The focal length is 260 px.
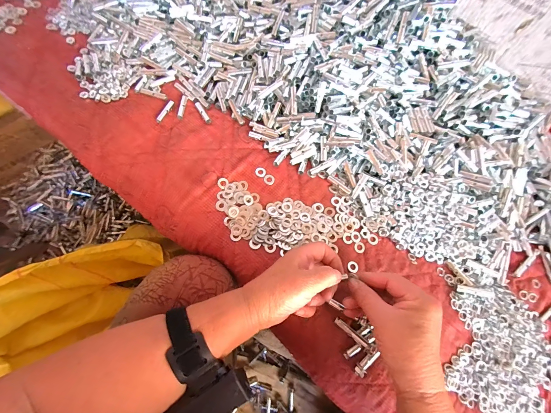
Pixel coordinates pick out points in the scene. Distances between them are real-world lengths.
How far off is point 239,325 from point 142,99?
15.06 inches

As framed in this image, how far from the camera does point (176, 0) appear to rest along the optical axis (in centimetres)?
45.4

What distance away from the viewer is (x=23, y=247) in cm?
66.5

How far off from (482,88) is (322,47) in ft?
0.852

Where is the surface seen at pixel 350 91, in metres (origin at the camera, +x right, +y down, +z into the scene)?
(0.119, -0.183, 0.412)

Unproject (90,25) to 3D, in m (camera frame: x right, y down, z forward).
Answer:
(-0.328, -0.322, 0.460)

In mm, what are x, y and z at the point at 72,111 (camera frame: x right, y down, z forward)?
(-315, -148, 402)

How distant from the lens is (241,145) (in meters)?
0.410

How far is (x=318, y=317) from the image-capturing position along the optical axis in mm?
339

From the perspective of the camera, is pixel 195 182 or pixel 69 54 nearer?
pixel 195 182

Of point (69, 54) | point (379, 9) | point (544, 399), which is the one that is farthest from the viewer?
point (69, 54)

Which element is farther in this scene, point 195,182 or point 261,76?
point 261,76

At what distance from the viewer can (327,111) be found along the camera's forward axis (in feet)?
1.284

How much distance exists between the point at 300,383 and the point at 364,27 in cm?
74.8

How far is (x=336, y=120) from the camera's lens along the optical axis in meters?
0.392

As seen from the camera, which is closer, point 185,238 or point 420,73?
point 185,238

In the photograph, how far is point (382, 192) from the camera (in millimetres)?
400

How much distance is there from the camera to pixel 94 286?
460 mm

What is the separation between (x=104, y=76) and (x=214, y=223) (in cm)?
31.1

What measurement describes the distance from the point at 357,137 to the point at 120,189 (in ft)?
1.233

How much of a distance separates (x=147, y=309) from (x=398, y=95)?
46.7 centimetres

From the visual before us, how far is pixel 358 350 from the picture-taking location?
32.8cm

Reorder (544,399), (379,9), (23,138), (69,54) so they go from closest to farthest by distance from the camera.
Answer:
(544,399) → (379,9) → (69,54) → (23,138)
